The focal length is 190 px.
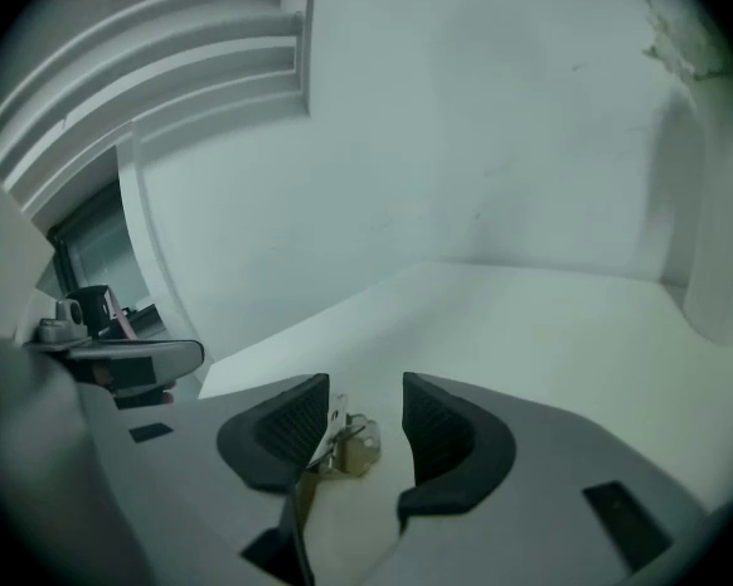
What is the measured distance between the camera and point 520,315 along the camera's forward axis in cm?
21.3

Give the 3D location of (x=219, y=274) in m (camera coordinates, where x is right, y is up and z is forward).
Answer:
(-0.713, 0.083, 0.794)

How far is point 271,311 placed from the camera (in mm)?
947

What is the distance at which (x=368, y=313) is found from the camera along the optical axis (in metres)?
0.364

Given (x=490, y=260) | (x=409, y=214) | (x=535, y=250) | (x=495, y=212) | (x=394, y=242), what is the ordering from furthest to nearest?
(x=394, y=242) > (x=409, y=214) > (x=490, y=260) > (x=495, y=212) > (x=535, y=250)

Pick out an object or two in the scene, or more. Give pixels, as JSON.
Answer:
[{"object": "white table", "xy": [547, 327]}, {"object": "metal clip", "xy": [346, 446]}]

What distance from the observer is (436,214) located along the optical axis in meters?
0.453

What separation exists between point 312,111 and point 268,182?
442mm

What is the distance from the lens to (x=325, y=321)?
14.95 inches

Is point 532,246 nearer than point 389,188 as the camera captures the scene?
Yes

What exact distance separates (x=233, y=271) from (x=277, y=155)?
627mm

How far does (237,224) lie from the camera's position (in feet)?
2.574

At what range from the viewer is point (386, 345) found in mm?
267

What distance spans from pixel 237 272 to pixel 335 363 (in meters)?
0.839

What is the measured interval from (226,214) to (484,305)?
1.056 metres

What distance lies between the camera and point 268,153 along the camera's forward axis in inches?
29.99

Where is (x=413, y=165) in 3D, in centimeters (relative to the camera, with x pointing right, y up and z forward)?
(12.4, 33.5, 43.3)

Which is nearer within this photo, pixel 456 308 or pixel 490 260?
pixel 456 308
